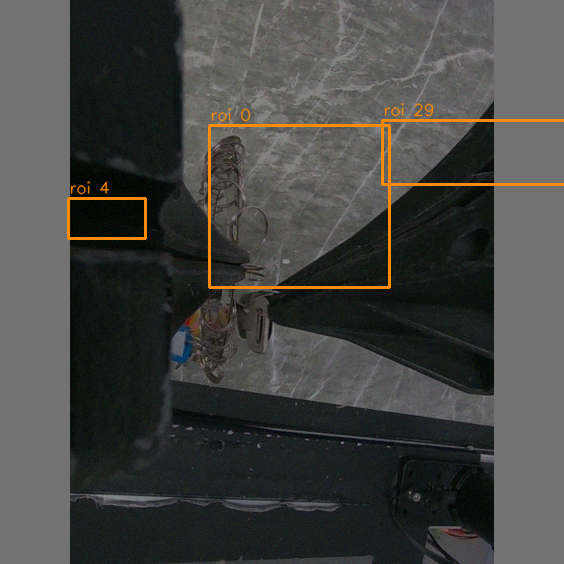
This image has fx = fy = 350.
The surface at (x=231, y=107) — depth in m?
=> Approx. 0.342 m.
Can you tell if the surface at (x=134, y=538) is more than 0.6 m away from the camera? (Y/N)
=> N.
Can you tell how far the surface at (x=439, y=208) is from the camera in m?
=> Approx. 0.084 m.
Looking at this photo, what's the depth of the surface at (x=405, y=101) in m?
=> Approx. 0.411 m.
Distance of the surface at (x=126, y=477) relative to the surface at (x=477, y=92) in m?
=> Approx. 0.591 m.
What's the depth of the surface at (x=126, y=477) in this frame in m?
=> Approx. 0.293 m.
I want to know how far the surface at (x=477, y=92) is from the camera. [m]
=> Approx. 0.448 m.
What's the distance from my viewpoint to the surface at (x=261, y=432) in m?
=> Approx. 0.337 m.
